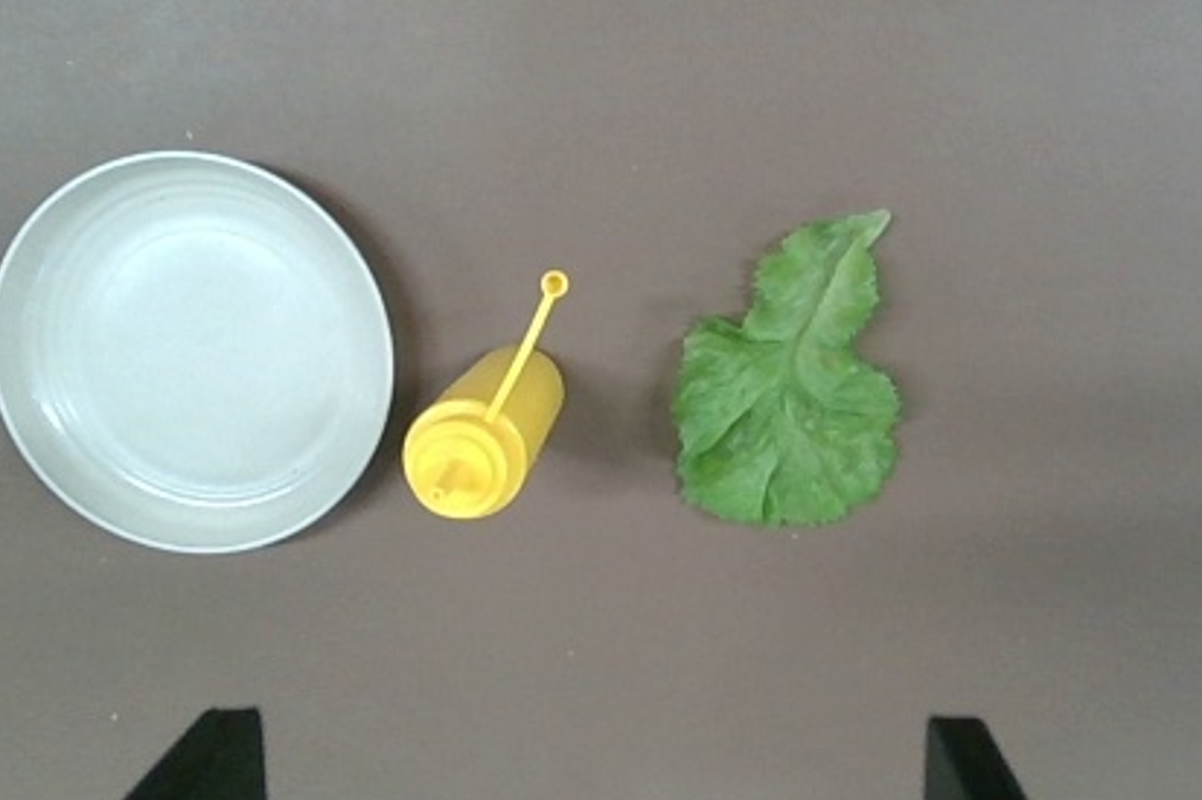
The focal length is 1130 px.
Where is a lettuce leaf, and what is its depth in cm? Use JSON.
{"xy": [784, 417], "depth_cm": 55.7}
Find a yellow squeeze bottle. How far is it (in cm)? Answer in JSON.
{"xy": [475, 443], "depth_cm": 41.7}
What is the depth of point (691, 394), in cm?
54.9
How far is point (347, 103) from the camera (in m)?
0.549
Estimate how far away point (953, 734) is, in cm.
13.9
